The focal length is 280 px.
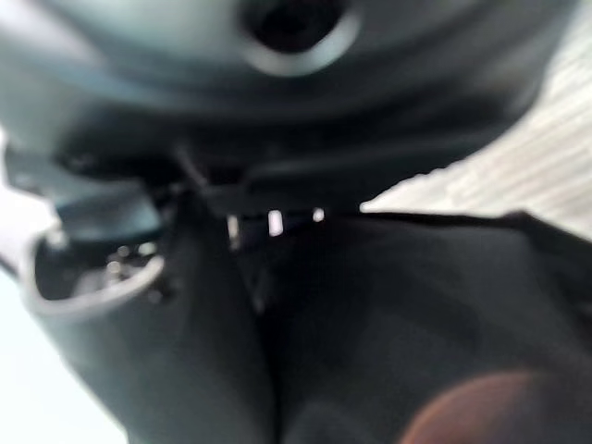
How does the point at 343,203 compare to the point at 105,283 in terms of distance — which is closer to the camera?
the point at 105,283

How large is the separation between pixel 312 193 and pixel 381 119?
3.9 cm

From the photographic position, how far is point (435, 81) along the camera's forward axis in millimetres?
60

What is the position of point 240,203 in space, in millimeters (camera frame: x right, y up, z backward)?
(-16, 9, -84)

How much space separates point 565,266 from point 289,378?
0.343 feet

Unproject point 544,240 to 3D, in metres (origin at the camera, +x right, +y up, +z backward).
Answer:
(0.096, -0.003, -0.107)

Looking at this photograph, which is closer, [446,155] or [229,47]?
[229,47]

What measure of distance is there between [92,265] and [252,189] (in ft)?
0.134

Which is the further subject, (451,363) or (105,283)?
(451,363)

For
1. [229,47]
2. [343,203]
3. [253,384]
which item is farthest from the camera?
[343,203]

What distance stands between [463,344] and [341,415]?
42 mm

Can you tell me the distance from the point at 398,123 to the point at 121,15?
7.2 centimetres

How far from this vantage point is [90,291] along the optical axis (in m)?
0.051

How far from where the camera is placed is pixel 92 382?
0.169 feet

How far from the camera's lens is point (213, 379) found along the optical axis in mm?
60

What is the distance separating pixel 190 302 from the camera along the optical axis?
2.07 inches

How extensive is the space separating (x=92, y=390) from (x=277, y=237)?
0.079 meters

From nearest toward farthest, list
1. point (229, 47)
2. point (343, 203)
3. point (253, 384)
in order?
point (229, 47) < point (253, 384) < point (343, 203)

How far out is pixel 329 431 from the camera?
0.080 meters

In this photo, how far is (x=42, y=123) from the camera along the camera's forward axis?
0.047m

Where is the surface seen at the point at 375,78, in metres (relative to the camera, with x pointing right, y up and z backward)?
(0.016, 0.031, -0.057)

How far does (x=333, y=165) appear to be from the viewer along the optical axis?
3.57 inches

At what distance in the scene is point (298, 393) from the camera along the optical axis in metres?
0.080
